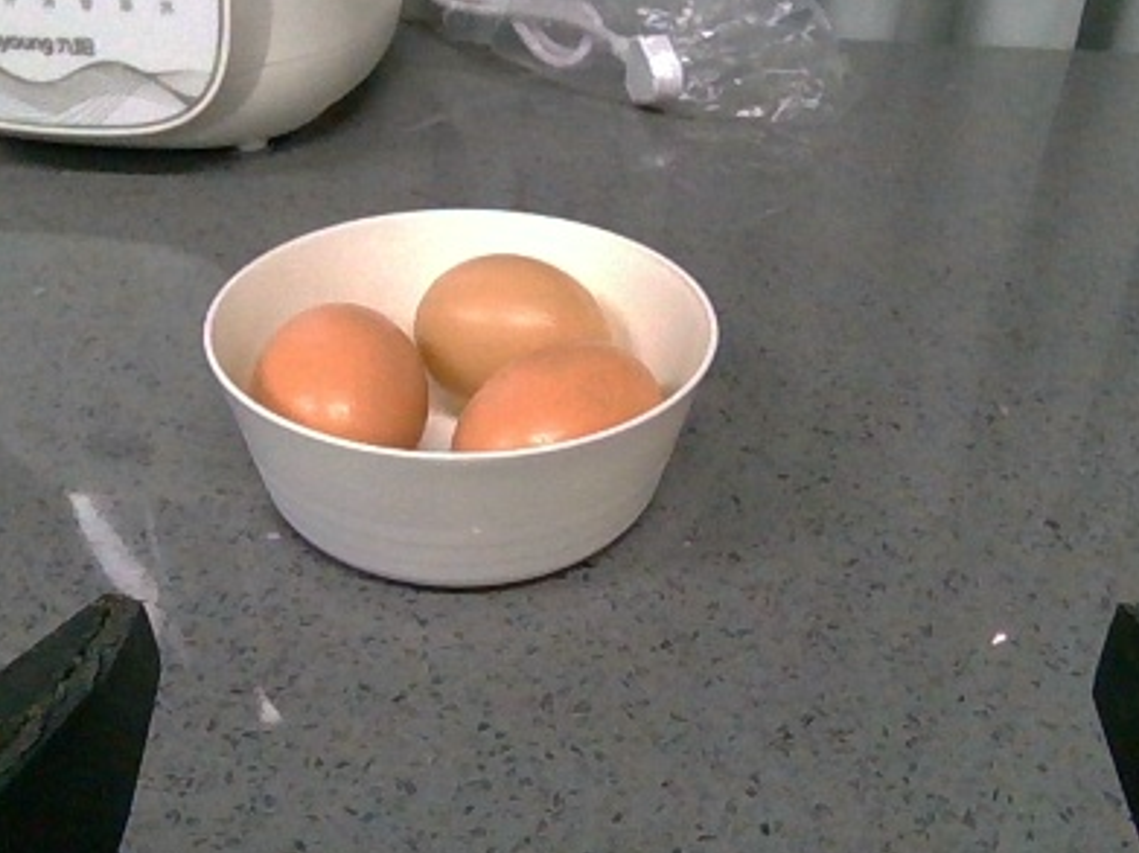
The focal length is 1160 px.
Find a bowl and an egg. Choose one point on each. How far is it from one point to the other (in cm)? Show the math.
Bowl: at (435, 516), depth ≈ 23.7 cm
Egg: at (339, 371), depth ≈ 26.3 cm
Difference in the image plane ≈ 3.8 cm
Depth difference = 26.3 − 23.7 = 2.6 cm
Total distance = √(difference in the image plane² + depth difference²) = √(3.8² + 2.6²) = 4.6 cm
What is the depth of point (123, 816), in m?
0.10
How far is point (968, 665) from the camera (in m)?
0.24
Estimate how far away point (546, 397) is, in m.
0.25
